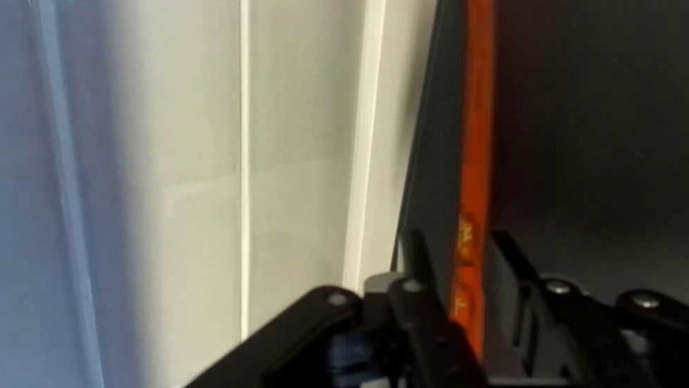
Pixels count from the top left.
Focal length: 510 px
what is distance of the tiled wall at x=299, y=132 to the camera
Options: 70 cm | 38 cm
38 cm
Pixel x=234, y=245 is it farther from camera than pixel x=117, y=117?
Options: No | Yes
Yes
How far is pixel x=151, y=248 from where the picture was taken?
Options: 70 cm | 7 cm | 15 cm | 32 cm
32 cm
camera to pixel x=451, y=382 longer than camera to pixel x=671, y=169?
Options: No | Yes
No
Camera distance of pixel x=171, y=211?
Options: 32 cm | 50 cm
32 cm
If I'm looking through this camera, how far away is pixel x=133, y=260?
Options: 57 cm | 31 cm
31 cm
